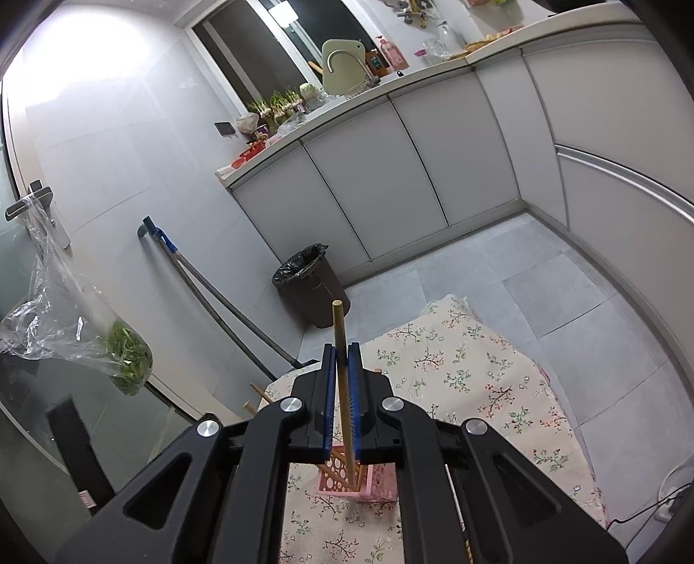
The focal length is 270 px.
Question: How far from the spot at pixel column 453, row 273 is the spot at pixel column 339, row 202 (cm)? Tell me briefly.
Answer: Approximately 57.2 cm.

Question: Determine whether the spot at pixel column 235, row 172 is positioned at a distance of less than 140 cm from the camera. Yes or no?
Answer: Yes

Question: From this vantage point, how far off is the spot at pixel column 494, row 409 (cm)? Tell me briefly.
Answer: Approximately 32.2 cm.

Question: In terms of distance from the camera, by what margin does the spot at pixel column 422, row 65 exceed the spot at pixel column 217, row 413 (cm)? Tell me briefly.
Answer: Looks like 58.4 cm.

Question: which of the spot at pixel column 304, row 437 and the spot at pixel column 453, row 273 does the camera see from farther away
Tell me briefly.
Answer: the spot at pixel column 453, row 273

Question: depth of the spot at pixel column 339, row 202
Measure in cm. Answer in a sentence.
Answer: That's 112.9 cm.

